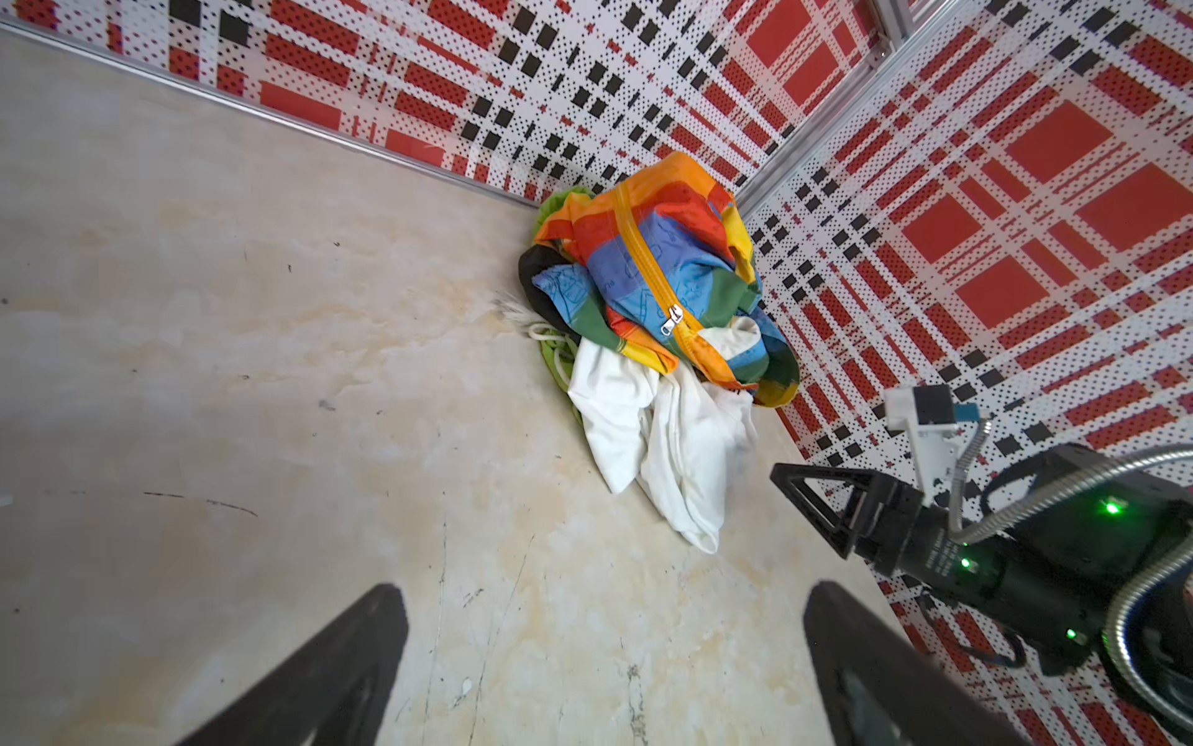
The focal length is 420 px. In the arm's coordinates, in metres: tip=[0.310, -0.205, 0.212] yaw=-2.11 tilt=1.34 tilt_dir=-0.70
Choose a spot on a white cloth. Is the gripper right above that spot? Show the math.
White cloth: pixel (668, 428)
Spot straight below the gripper: below the picture
Offset right in the picture ≈ 0.178 m
Offset up in the picture ≈ 0.228 m
Picture right, in the arm's axes = (cos(yaw), sin(yaw)) = (cos(-2.11), sin(-2.11)) = (-0.513, -0.858)
Picture up, in the arm's axes = (-sin(yaw), cos(yaw)) = (0.858, -0.513)
Move = offset right × picture right + offset up × picture up = 0.178 × (-0.513, -0.858) + 0.228 × (0.858, -0.513) = (0.104, -0.270) m
New position = tip + move = (0.310, -0.205) + (0.104, -0.270) = (0.414, -0.475) m
Distance to move = √(0.104² + (-0.270)²) = 0.289 m
Lined up (within 0.02 m)? 0.289 ≥ 0.02, so no
